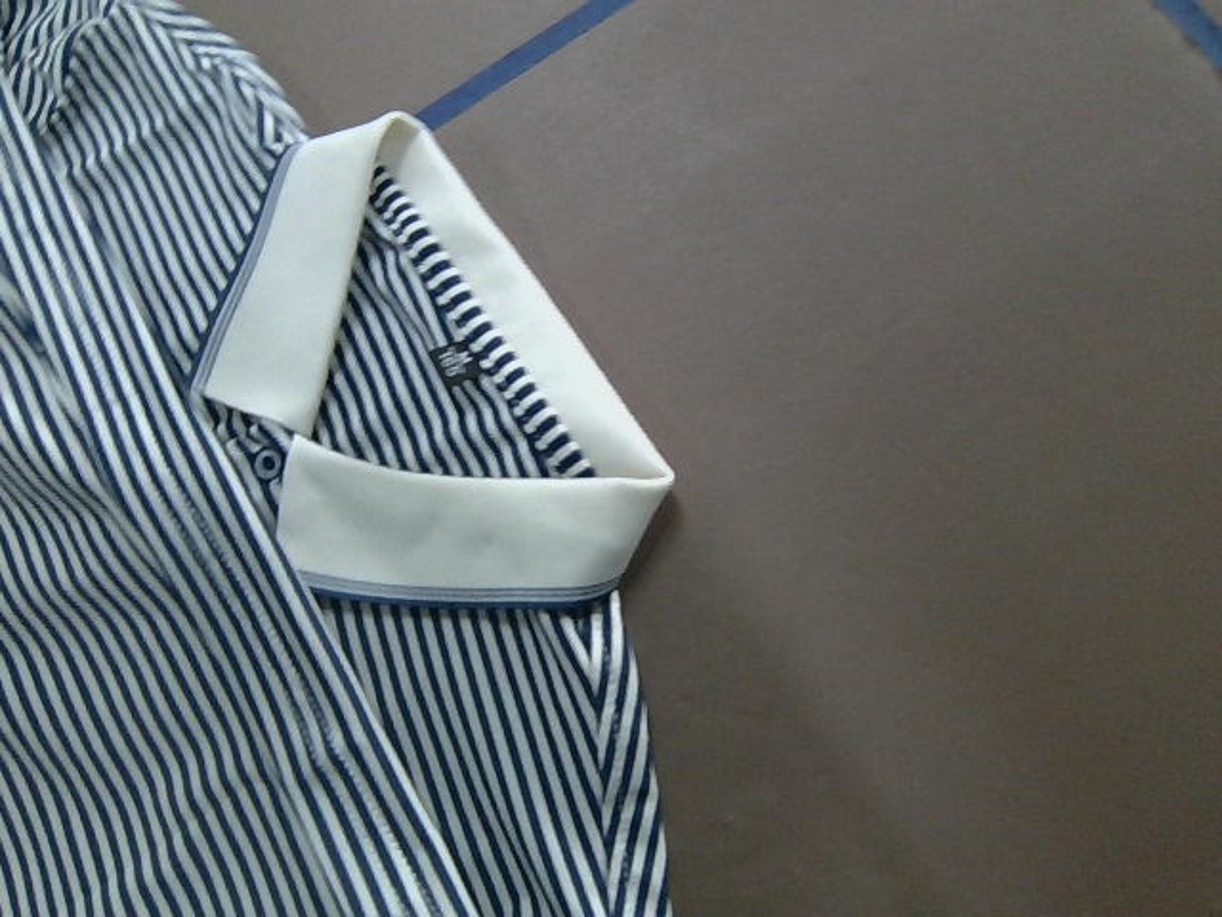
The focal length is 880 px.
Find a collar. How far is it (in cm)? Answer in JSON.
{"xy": [367, 530], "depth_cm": 28.4}
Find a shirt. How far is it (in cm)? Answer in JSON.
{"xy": [329, 488], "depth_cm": 28.7}
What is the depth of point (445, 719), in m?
0.270
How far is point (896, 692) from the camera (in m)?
0.256
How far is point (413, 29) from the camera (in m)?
0.327
